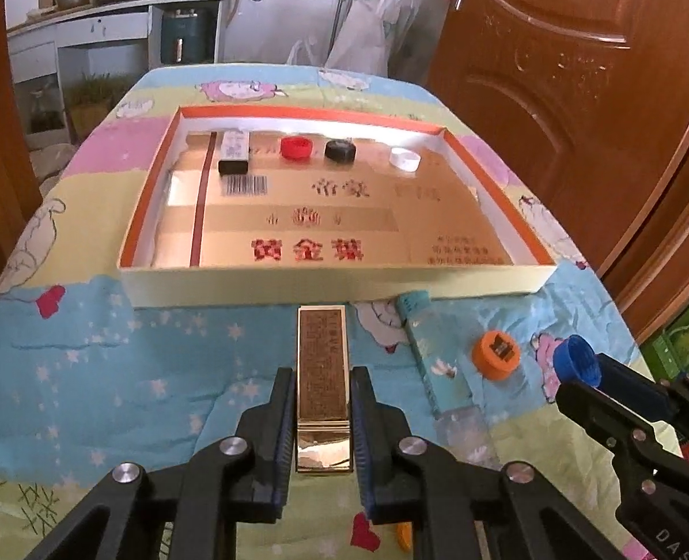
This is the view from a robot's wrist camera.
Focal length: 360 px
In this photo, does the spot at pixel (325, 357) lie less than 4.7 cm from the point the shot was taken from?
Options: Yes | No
No
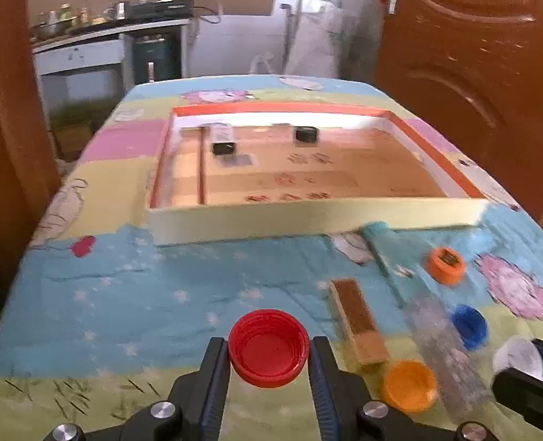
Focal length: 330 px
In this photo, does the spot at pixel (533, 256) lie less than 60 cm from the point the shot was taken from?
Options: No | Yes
Yes
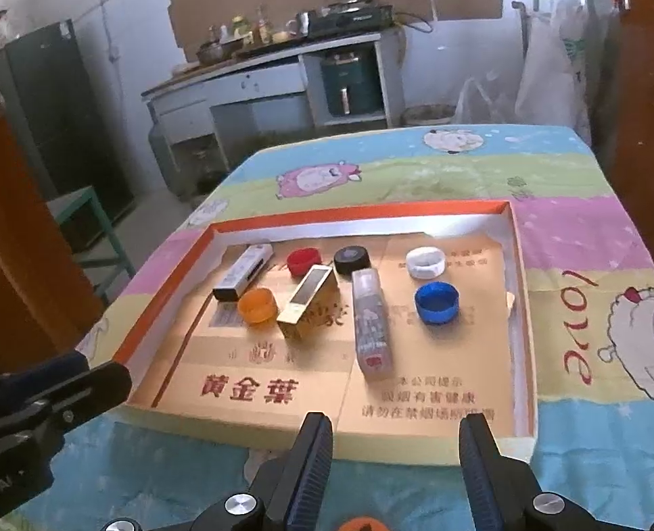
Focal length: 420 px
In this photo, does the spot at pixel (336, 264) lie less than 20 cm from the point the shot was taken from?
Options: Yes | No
No
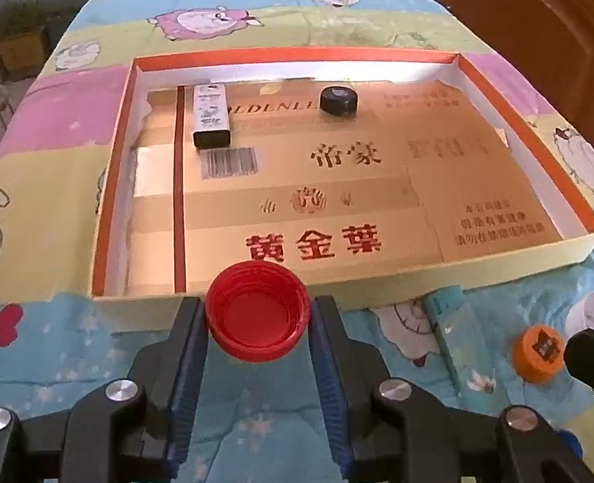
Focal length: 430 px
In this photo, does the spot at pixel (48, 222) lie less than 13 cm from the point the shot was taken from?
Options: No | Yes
No
